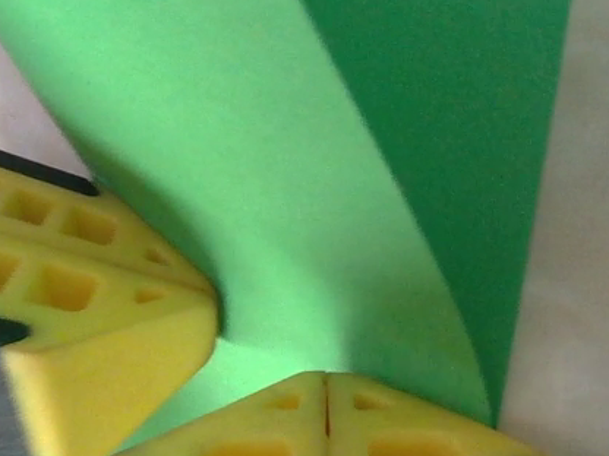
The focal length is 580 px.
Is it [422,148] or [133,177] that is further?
[133,177]

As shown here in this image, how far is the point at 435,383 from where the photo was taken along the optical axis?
0.086 metres

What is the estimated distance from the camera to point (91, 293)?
10.3cm

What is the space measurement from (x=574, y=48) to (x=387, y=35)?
23 mm

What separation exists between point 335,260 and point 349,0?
39 millimetres

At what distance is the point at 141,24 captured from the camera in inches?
3.97

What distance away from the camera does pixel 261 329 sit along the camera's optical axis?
11.0 centimetres

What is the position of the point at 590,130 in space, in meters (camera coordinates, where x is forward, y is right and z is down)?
(0.060, 0.031, -0.010)

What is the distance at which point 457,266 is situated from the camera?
7.6cm

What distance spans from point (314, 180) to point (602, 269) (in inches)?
1.63

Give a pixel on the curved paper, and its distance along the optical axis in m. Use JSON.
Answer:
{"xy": [218, 92], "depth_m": 0.094}

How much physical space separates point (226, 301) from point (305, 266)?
0.084 ft

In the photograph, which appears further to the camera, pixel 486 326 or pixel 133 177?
pixel 133 177

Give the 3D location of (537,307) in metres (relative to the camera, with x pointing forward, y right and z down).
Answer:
(0.071, 0.029, 0.010)

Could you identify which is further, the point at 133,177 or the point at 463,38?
the point at 133,177

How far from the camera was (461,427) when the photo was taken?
0.073m

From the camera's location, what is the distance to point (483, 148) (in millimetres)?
68

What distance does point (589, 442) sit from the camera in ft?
0.237
